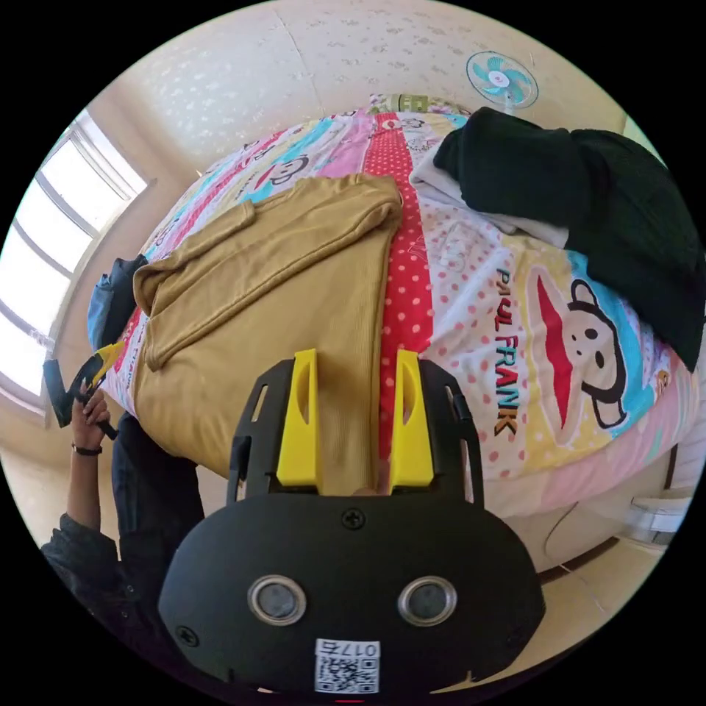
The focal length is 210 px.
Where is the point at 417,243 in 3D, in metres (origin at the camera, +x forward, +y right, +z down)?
(0.234, 0.084, -0.148)

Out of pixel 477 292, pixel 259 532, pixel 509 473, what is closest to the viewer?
pixel 259 532

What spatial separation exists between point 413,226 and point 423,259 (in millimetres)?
73

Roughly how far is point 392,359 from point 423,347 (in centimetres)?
3.0

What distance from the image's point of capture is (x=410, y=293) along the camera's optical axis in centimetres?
20.5

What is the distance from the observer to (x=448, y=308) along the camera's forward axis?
0.624 ft

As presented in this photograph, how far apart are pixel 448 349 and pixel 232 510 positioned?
185mm

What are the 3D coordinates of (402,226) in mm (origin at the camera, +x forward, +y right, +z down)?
(251, 72, -187)

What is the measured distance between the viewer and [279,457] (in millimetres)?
66

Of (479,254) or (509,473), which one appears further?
(479,254)

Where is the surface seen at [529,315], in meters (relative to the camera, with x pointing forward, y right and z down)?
(0.170, 0.192, -0.047)

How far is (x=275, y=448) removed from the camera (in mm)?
68

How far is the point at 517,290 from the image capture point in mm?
182

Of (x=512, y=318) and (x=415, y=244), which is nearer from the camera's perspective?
(x=512, y=318)

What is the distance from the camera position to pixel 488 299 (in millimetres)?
177

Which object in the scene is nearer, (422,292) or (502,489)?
(502,489)

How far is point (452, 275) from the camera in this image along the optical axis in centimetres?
20.5

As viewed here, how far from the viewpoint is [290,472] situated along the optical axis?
6.1cm

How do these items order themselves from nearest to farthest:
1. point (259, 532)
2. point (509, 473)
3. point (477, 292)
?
point (259, 532) < point (509, 473) < point (477, 292)

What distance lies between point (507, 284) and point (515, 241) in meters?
0.095

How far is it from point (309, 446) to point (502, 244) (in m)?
0.318

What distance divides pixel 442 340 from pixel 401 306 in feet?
0.181

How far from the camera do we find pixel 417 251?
8.92 inches
